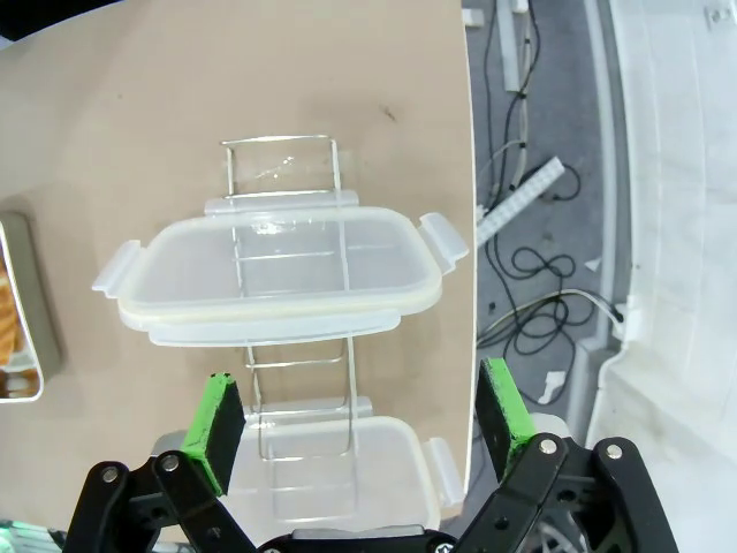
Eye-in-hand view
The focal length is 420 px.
Can you tell how far the surface at (x=652, y=520) is from the camera? Use a full sentence.
Answer:
The camera depth at the surface at (x=652, y=520) is 2.5 in.
Depth reading at the surface at (x=159, y=433)? Use a full sentence.
Answer:
From the viewpoint of this photo, the surface at (x=159, y=433) is 14.3 in away.
Which is the more faraway one, the surface at (x=365, y=447) or the surface at (x=324, y=112)? Use a full sentence.
Answer:
Between the surface at (x=365, y=447) and the surface at (x=324, y=112), the more distant from the lens is the surface at (x=365, y=447).
Identify the one closer to the camera: the surface at (x=445, y=127) or the surface at (x=667, y=300). Use a full sentence.
Answer:
The surface at (x=445, y=127) and the surface at (x=667, y=300) differ in depth, and the closer of them is the surface at (x=445, y=127).
how far away is the surface at (x=635, y=379) from the camera in this shot
Use a full sentence.
Answer:
In camera coordinates, the surface at (x=635, y=379) has a depth of 51.4 in.
Using depth, how far is the surface at (x=652, y=520) from the surface at (x=159, y=433)? Use a full sentence.
Answer:
The distance from the surface at (x=652, y=520) to the surface at (x=159, y=433) is 16.5 in.
Now find how far the surface at (x=445, y=127) is from the surface at (x=667, y=300). Use a full sentence.
Answer:
distance from the surface at (x=667, y=300) to the surface at (x=445, y=127) is roughly 48.9 in
distance from the surface at (x=324, y=112) to the surface at (x=365, y=447)? Use a full sentence.
Answer:
The segment joining the surface at (x=324, y=112) and the surface at (x=365, y=447) has a length of 12.4 in.
